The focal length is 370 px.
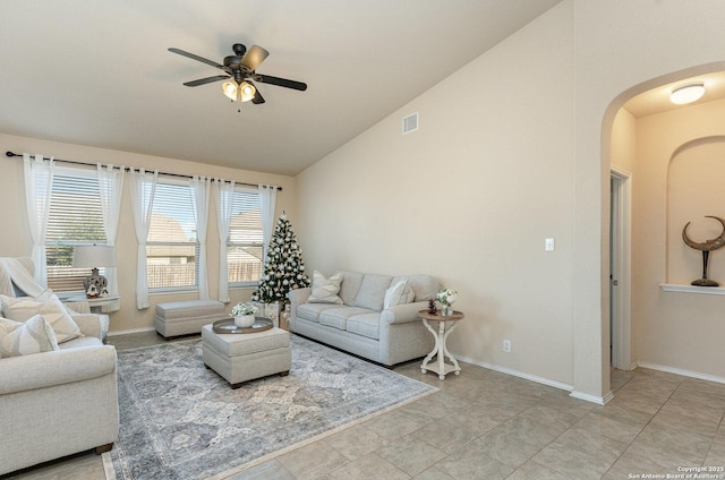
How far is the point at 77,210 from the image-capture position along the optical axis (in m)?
5.27

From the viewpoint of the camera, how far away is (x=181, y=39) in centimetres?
350

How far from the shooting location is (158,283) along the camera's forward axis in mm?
5969

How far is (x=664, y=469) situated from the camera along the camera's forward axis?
7.50ft

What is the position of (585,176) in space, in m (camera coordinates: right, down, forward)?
(2.02, -0.58, 3.35)

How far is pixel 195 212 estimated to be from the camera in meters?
6.25

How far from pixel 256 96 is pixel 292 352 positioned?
3045 mm

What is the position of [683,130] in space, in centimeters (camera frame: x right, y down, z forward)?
(349, -119, 401)

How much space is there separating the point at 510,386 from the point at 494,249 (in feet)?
4.72

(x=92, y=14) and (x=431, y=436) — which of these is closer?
(x=431, y=436)

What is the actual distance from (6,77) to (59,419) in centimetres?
354

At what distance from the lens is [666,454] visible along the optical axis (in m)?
2.44

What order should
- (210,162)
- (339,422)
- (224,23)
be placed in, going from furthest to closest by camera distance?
(210,162), (224,23), (339,422)

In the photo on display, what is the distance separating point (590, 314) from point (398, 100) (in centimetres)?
351

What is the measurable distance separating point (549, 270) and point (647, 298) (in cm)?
156

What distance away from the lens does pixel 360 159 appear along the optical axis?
5992 mm

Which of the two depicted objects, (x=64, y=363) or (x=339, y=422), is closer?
(x=64, y=363)

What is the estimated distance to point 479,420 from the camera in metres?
2.89

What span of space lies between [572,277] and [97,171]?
626 cm

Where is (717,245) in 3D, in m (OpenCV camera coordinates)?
(3.64, 0.05, 3.78)

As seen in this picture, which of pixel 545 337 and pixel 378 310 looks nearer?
pixel 545 337

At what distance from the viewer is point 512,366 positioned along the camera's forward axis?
398 cm

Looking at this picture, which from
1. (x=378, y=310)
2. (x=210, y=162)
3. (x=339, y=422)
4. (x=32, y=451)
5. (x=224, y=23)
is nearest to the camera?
(x=32, y=451)
